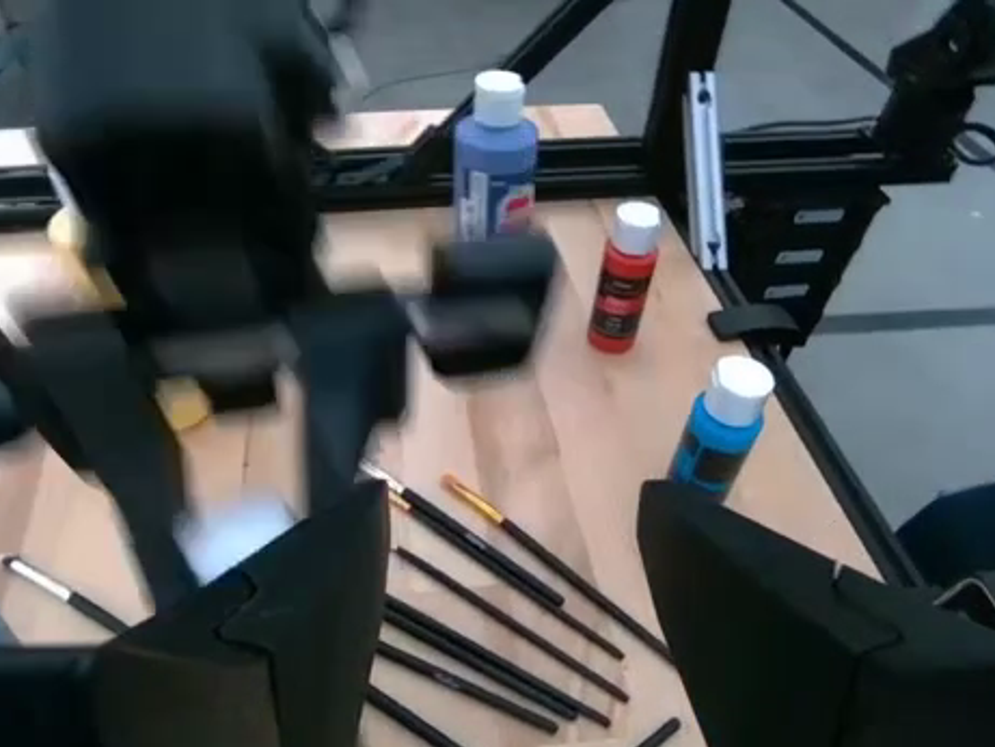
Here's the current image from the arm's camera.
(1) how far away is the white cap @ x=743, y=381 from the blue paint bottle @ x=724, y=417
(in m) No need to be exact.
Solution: 0.02 m.
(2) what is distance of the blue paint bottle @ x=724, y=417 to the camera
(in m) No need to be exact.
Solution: 0.32 m.
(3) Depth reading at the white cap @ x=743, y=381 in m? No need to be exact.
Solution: 0.32 m.
